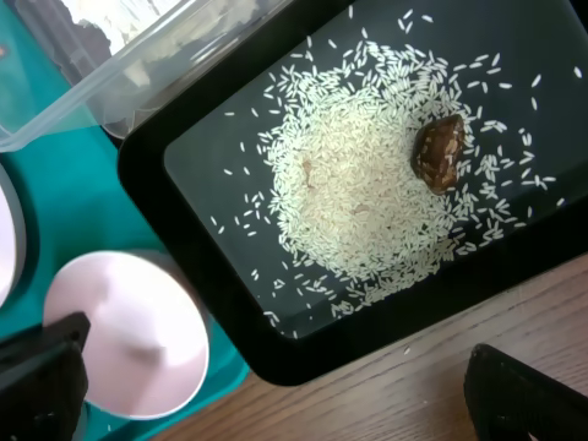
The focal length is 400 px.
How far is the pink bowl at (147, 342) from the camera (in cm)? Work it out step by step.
Physical size: about 12.5 cm
Edges: (88, 255), (174, 412)
Size in pixels = sqrt((174 - 88)^2 + (412 - 255)^2) = 179 px
Distance from the camera = focal length * physical size / size in pixels = 400 * 12.5 / 179 = 27.9 cm
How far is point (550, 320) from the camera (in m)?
0.25
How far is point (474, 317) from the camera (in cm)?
25.9
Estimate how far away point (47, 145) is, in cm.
28.8
